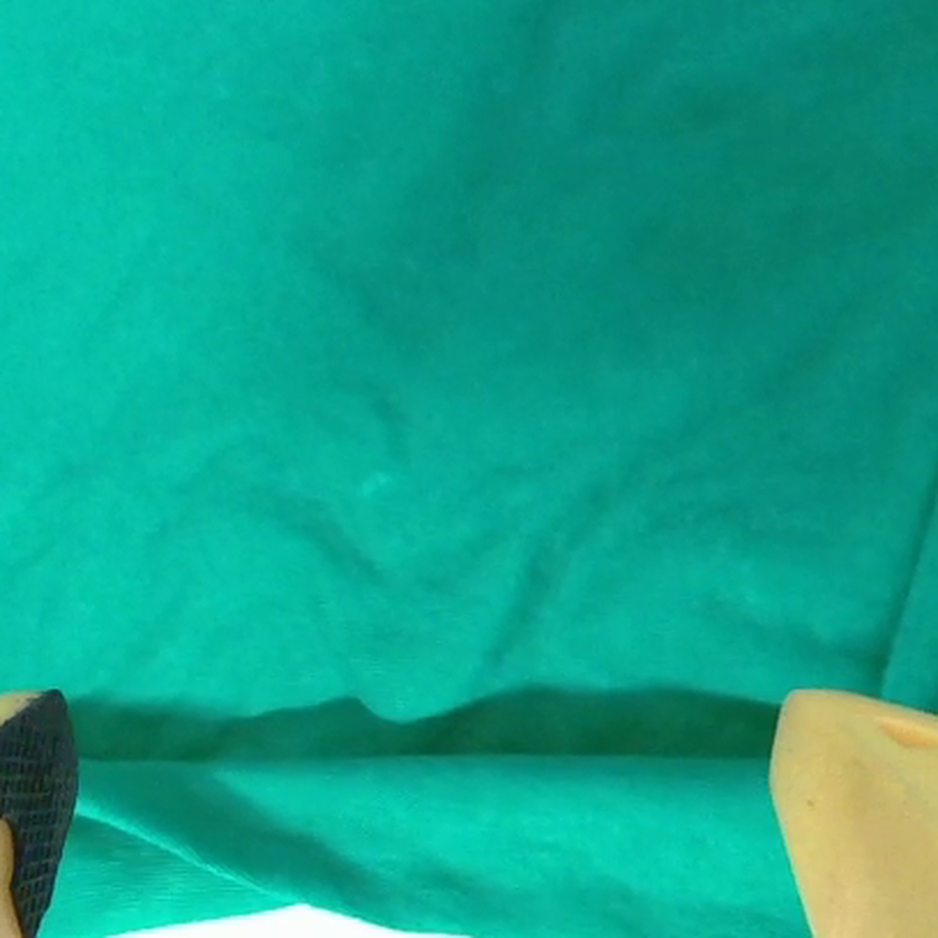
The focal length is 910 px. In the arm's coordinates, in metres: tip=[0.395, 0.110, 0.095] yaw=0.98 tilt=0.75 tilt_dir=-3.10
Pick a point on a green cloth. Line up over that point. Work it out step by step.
Green cloth: pixel (425, 321)
Spot straight below the gripper: (635, 640)
Offset right in the image ≈ -0.042 m
Offset up in the image ≈ 0.064 m
Image right, in the arm's axes = (cos(yaw), sin(yaw)) = (cos(0.98), sin(0.98)) = (0.557, 0.830)
Image up, in the arm's axes = (-sin(yaw), cos(yaw)) = (-0.830, 0.557)
Move = offset right * image right + offset up * image up = -0.042 * (0.557, 0.830) + 0.064 * (-0.830, 0.557) = (-0.077, 0.001) m
New position = tip + move = (0.395, 0.110) + (-0.077, 0.001) = (0.318, 0.111) m
Length of the move = sqrt((-0.077)^2 + 0.001^2) = 0.077 m
Lined up before the move (within 0.02 m)? 0.077 >= 0.02, so no
